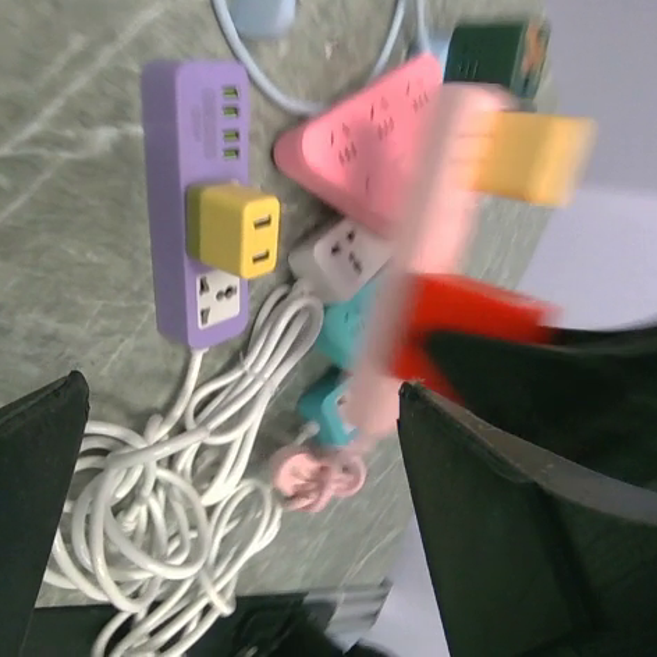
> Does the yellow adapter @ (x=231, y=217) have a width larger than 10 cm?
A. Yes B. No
B
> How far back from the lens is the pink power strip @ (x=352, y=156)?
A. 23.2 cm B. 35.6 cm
B
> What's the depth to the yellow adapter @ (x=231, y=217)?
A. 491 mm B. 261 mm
B
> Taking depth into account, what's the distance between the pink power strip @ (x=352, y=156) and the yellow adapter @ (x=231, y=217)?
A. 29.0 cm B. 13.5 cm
B
